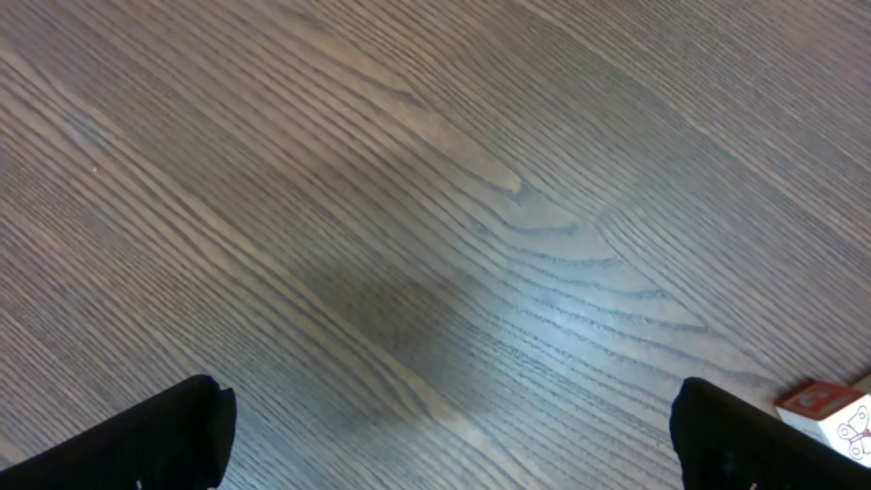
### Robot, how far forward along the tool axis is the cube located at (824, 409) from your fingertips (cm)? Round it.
9

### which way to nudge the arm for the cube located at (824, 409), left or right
right

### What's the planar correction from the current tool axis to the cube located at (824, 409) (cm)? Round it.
20 to the right, then 10 down

